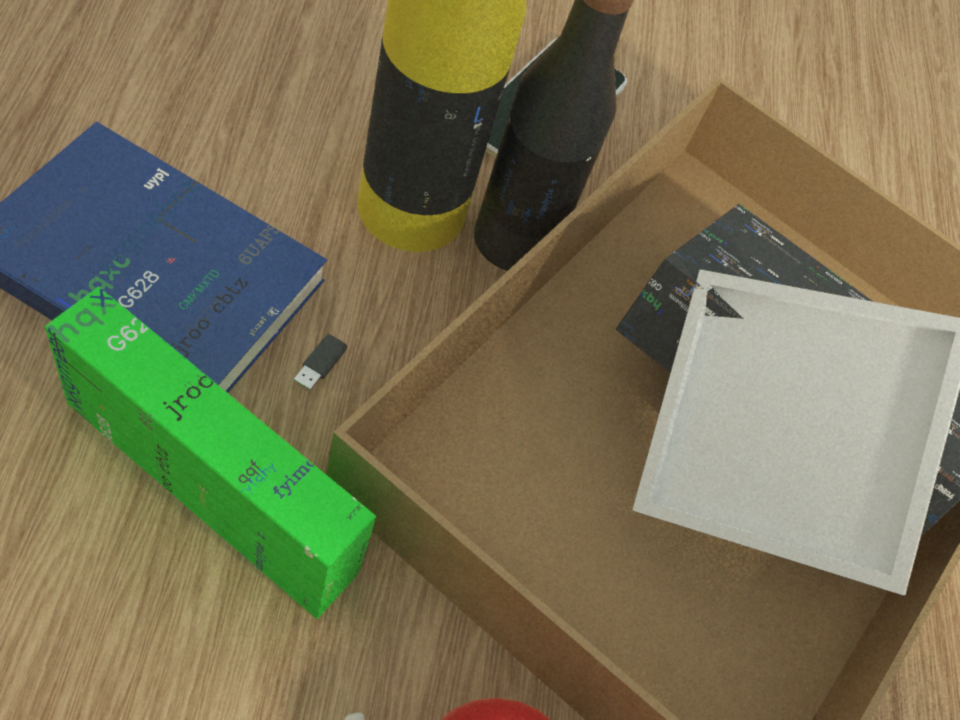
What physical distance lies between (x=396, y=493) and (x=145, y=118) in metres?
0.35

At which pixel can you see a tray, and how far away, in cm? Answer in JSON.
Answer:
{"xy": [805, 426], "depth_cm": 55.7}

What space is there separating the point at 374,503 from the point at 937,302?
1.432ft

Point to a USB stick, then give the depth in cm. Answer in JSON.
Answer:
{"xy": [320, 362], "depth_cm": 64.3}

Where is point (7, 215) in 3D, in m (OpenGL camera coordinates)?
(-0.287, 0.088, -0.634)

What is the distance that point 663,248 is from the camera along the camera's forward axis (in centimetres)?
75.1

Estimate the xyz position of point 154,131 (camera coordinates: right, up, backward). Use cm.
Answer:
(-22.4, 15.7, -71.8)

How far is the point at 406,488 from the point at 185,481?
12.0 centimetres

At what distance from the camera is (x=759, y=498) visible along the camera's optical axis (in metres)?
0.56

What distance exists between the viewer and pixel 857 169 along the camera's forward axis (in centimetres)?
83.7

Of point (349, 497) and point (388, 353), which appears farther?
point (388, 353)

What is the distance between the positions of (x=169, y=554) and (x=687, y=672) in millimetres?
297

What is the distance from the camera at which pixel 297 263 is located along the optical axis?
65.7 centimetres

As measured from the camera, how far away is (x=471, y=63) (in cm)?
56.6

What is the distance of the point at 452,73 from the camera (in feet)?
1.87

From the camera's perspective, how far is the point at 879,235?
29.11 inches

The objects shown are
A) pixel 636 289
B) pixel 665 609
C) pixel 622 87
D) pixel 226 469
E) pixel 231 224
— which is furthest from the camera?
pixel 622 87

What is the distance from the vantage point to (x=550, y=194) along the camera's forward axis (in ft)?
2.12

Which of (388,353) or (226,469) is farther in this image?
(388,353)
